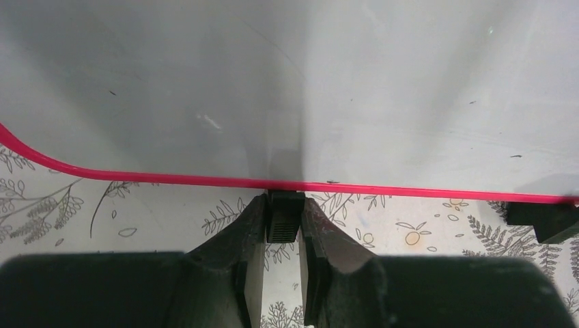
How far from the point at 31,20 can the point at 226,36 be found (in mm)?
78

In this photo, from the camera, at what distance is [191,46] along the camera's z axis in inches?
5.27

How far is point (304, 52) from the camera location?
14.4 centimetres

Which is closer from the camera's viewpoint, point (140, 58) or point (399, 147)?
point (140, 58)

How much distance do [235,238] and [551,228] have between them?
7.15 inches

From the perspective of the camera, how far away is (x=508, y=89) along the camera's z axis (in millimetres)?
164

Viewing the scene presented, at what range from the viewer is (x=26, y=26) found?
120 millimetres

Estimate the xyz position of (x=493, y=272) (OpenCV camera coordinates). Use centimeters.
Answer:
(2.3, 1.2, 3.3)

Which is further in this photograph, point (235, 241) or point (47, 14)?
point (47, 14)

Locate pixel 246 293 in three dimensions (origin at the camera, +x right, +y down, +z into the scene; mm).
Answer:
(-9, 26, 61)

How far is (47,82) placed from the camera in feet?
0.42

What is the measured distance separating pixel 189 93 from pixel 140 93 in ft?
0.07

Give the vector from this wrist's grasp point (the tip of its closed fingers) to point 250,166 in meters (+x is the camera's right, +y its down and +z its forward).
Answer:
(-0.019, -0.019, 0.004)

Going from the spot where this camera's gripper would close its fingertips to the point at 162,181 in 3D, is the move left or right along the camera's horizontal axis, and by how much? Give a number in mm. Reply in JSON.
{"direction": "left", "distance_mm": 61}

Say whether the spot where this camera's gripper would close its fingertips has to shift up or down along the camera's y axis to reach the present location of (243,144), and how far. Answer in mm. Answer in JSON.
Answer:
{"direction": "up", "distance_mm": 30}

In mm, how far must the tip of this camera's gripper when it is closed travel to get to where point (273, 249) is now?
29

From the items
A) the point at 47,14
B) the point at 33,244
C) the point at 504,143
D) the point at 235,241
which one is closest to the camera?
the point at 235,241

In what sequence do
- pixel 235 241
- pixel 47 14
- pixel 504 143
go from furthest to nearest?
1. pixel 504 143
2. pixel 47 14
3. pixel 235 241

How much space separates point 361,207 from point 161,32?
131 millimetres

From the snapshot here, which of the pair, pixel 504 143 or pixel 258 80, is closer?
pixel 258 80

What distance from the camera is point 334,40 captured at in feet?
0.47

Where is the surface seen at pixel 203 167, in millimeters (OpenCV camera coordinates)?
(-45, 0, 149)

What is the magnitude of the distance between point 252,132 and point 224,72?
0.03m

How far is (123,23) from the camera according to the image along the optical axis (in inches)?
4.98

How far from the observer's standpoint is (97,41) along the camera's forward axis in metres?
0.13

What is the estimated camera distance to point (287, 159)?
0.512ft

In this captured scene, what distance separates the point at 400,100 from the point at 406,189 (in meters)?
0.05
